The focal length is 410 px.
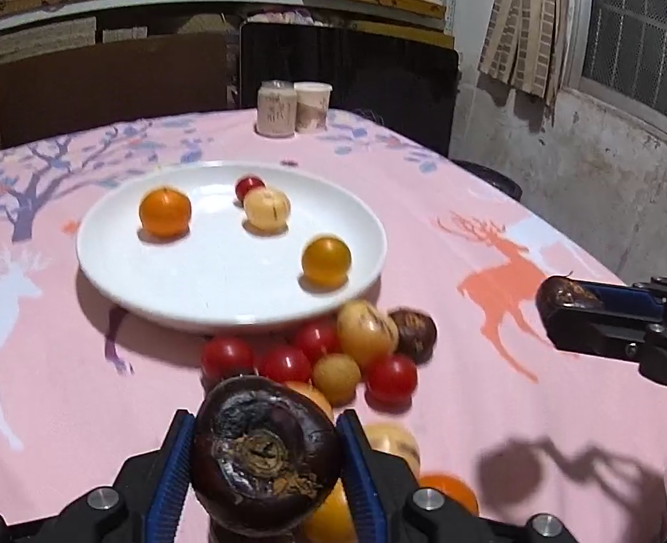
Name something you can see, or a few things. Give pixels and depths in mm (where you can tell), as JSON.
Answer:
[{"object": "pale apple-like fruit", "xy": [267, 210], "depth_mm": 355}, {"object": "dark brown water chestnut", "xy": [264, 462]}, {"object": "yellow-orange fruit", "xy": [325, 260], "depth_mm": 296}, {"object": "white plate", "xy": [217, 295], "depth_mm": 291}]

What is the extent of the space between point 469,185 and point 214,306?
1.427 ft

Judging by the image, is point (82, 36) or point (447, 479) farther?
point (82, 36)

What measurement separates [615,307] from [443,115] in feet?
6.00

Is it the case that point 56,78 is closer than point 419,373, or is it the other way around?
point 419,373

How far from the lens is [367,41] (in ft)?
4.71

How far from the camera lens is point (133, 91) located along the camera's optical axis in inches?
47.15

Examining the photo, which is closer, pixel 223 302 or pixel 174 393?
pixel 174 393

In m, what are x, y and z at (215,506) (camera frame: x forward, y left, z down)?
(0.088, 0.028, 0.059)

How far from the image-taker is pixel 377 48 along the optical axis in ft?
4.82

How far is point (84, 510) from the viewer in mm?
59

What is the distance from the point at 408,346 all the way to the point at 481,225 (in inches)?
10.64

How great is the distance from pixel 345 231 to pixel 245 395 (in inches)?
11.37

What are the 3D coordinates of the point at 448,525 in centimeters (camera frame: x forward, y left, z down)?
(6.6, -2.4, 4.7)

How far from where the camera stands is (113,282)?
0.881 ft

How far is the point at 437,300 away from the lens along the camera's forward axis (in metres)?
0.34

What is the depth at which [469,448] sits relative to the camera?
221 millimetres

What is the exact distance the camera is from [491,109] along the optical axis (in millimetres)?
1671
